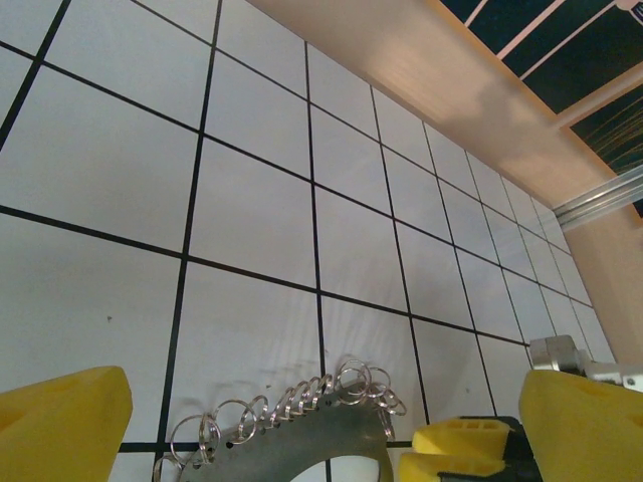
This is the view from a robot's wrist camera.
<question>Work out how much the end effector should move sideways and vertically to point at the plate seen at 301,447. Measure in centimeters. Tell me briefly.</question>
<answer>Approximately 1.2cm left and 13.3cm down.</answer>
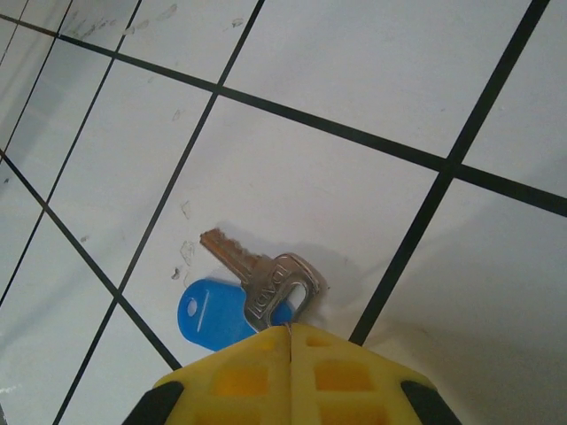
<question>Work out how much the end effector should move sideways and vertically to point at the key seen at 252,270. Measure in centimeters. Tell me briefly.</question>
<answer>Approximately 1.2cm left and 0.5cm up.</answer>
